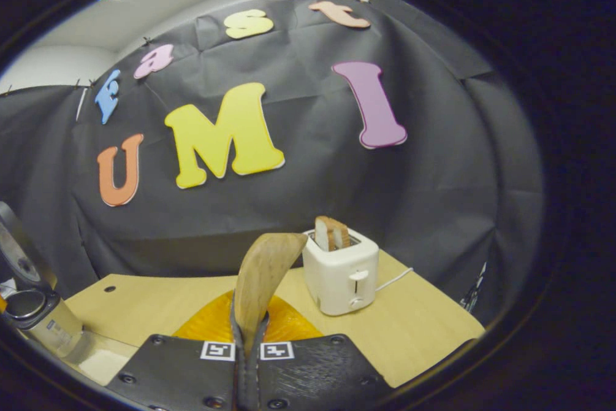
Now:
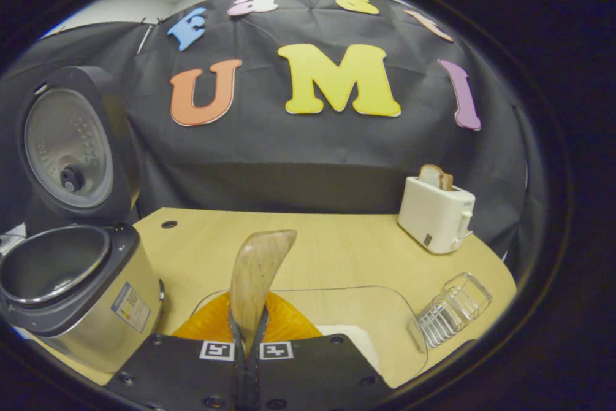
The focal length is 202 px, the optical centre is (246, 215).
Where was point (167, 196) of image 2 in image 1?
[115, 264]
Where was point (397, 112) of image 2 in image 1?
[280, 161]
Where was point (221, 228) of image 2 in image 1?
[138, 299]
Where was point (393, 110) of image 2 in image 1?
[275, 160]
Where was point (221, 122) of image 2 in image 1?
[133, 203]
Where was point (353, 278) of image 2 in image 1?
hidden
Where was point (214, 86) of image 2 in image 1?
[125, 166]
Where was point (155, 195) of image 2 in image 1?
[107, 264]
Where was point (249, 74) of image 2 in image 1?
[149, 149]
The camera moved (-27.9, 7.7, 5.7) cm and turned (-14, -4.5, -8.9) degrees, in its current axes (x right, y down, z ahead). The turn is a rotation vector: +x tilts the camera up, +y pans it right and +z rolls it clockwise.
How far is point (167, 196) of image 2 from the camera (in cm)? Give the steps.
Match in image 1: (115, 264)
Lens distortion: too large to triangulate
Depth ~ 90.0 cm
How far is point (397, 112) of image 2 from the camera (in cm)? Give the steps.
Match in image 1: (280, 161)
Lens distortion: too large to triangulate
Depth ~ 40.4 cm
